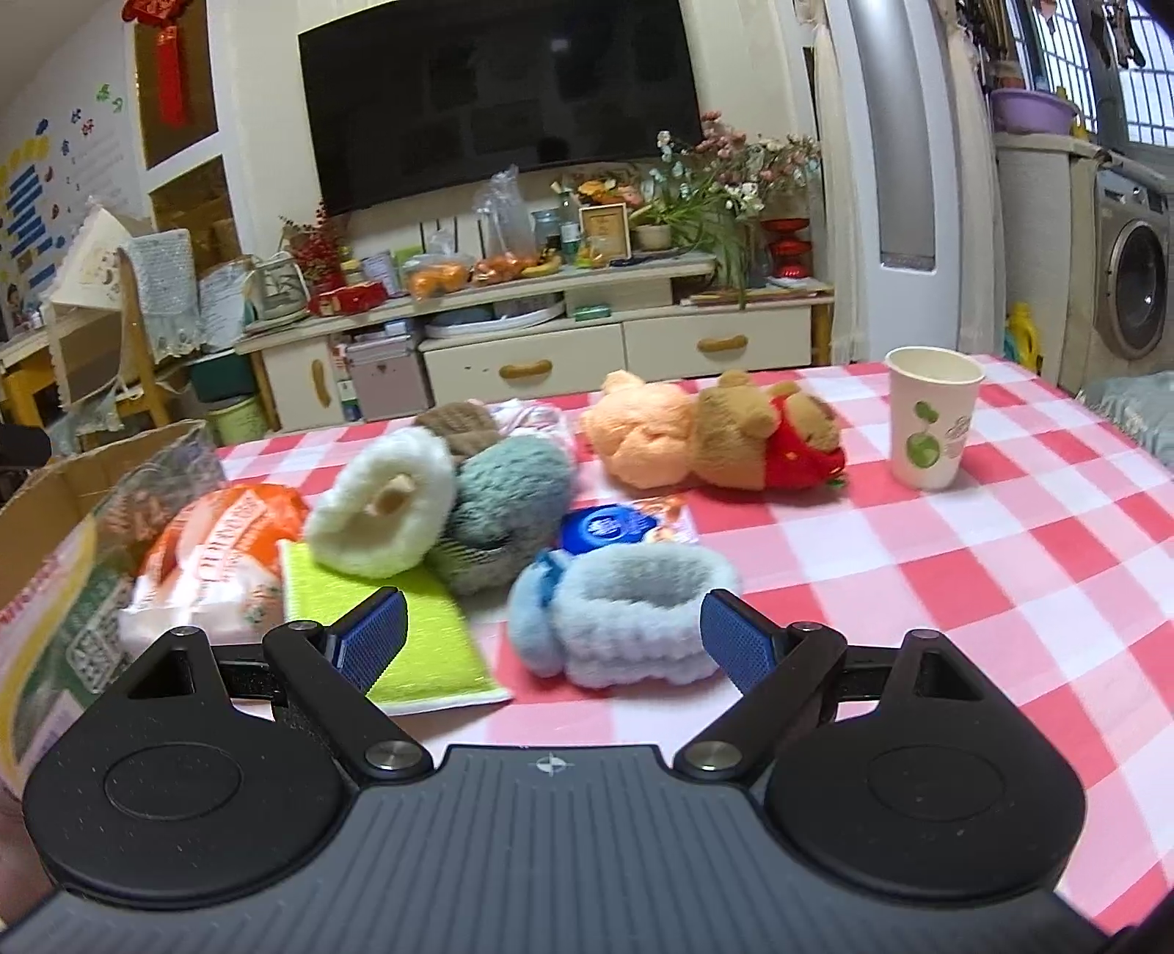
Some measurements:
Query: Wedging a spacer between the tan plush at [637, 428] and the paper cup, should it be placed just left or right of the paper cup in the image?
Result: left
Query: If every pixel's y is replaced by the image height minus y, which side of the tan plush does the paper cup land on, right or left?
Result: right
